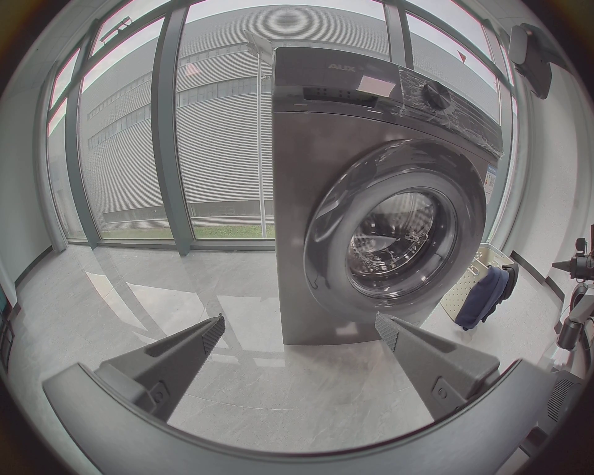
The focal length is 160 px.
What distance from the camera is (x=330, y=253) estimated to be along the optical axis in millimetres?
309

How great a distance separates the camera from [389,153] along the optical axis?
0.24m

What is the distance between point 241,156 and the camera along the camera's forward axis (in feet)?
3.00

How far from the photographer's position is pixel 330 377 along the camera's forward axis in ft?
1.48

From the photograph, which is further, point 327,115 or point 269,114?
point 269,114

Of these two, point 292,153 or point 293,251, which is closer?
point 292,153

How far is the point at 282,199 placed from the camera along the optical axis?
288 mm

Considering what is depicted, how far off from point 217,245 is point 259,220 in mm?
374

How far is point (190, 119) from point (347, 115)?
3.615 ft

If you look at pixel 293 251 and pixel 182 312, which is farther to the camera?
pixel 182 312

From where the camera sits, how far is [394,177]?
0.26 m

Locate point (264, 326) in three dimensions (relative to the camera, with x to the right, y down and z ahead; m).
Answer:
(-0.139, 0.386, 0.641)

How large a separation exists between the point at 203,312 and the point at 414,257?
906mm

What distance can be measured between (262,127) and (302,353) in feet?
3.81

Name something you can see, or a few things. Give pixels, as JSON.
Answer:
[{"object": "washing machine", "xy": [383, 203]}]

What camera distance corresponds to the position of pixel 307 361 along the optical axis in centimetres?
50.7

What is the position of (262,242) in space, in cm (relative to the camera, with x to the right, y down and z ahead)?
(-24.9, 3.6, 117.2)

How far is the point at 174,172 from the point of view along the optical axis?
2.895 ft
